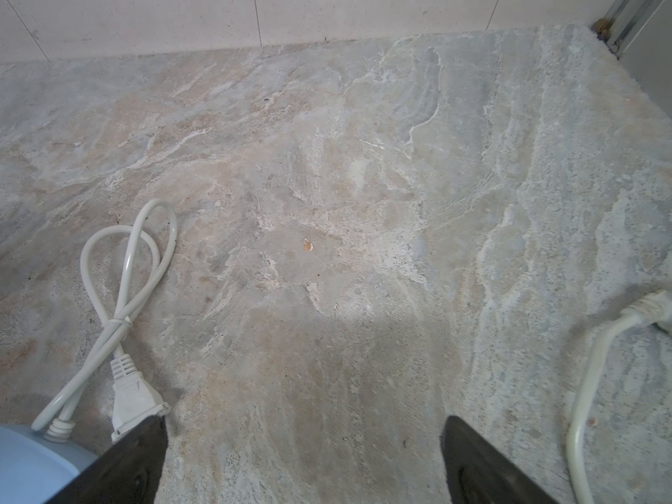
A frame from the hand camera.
Find the distance between point (414,40) and point (589,368). [centimetres]
Answer: 38.3
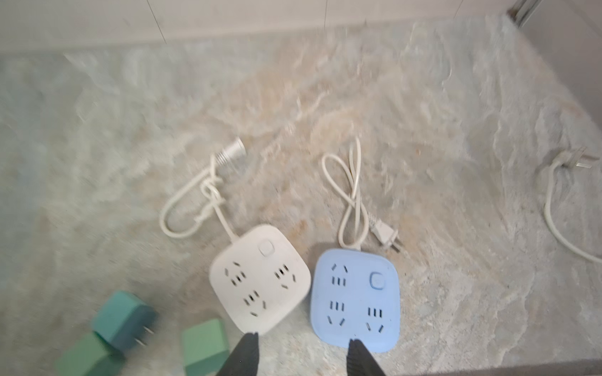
Find the distance between point (486,148) and point (186,346). [centimetres]
Answer: 50.0
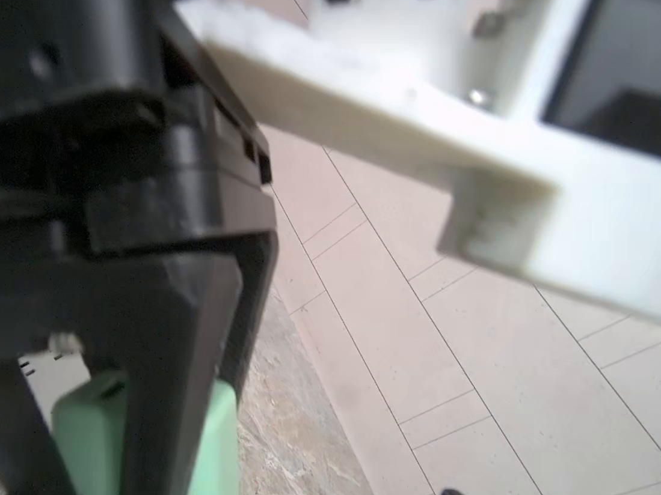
Find the distance between point (2,471) and point (365,320). [centimetres]
Answer: 67.1
